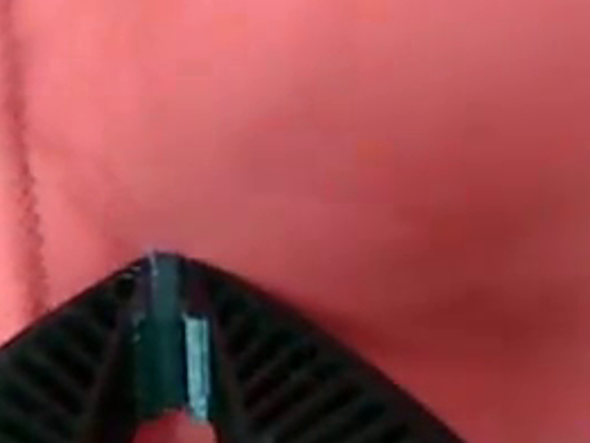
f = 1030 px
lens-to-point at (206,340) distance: 11.2 cm
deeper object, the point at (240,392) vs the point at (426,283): The point at (426,283)
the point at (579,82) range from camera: 11.3 cm
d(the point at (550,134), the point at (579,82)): 0.7 cm
